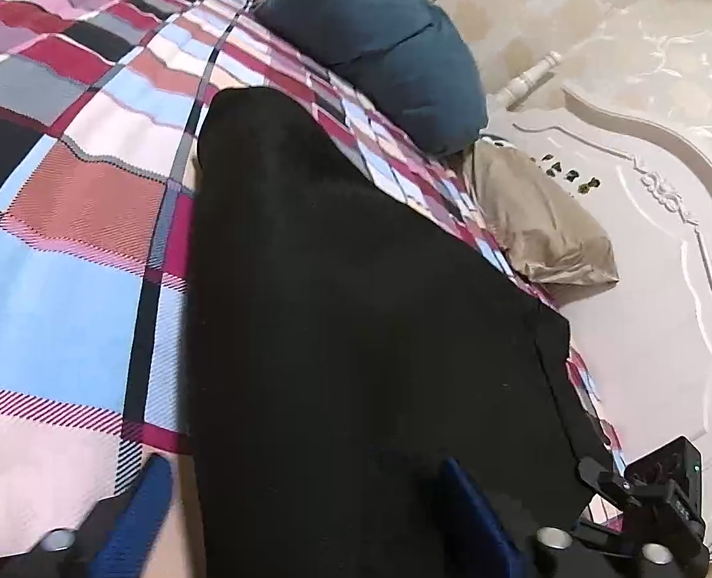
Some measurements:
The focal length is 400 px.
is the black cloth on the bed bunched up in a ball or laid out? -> laid out
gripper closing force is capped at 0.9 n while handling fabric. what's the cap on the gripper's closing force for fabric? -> it's capped at 0.9 n.
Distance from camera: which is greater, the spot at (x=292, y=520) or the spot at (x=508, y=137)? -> the spot at (x=508, y=137)
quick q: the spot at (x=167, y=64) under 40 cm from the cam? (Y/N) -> Y
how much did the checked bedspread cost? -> can't tell from the photo
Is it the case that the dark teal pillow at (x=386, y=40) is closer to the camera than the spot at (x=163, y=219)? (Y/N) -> N
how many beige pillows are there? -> just one
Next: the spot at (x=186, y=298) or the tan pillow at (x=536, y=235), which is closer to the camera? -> the spot at (x=186, y=298)
